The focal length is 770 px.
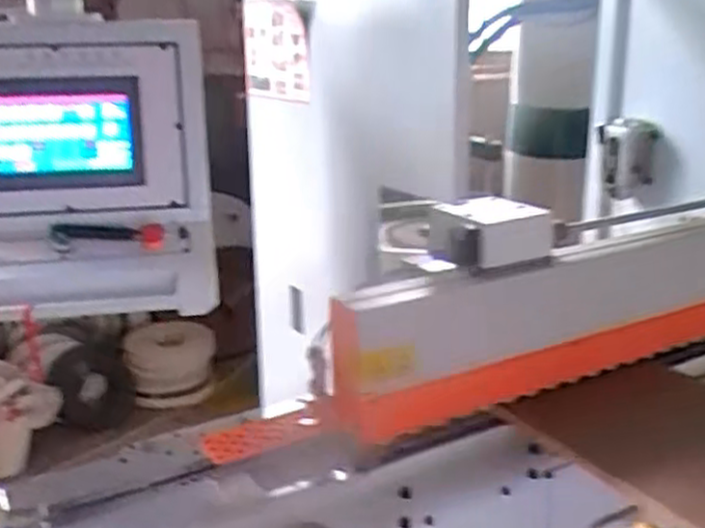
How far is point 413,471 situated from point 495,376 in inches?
7.95

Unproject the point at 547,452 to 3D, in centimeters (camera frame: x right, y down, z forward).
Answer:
(33.2, 32.1, 131.9)

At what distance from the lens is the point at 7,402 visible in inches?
102.68

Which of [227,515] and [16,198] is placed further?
[16,198]

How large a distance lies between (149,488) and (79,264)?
13.90 inches

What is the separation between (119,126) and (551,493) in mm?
975

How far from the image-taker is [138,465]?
1155 millimetres

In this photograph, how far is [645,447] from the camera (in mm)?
1290

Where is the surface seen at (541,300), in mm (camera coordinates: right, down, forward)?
(315, 60, 1289)

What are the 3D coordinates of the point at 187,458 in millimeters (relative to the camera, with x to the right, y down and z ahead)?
(-247, 292, 1148)

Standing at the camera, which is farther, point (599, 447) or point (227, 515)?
point (599, 447)

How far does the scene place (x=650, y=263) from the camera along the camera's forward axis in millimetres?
1330

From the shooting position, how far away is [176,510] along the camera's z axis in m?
1.127

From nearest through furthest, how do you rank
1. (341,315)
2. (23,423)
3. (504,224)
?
(341,315) → (504,224) → (23,423)

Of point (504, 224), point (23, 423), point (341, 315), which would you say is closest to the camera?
point (341, 315)

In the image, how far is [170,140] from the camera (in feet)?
4.473

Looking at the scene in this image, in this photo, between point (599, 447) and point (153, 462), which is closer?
point (153, 462)

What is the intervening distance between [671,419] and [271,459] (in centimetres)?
67.1

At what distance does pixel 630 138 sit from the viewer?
165.5 cm

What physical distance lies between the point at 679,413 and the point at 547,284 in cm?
31.3

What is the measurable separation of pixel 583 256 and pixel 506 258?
150 millimetres

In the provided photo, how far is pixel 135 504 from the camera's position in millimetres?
1122

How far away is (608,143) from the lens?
1.742 m
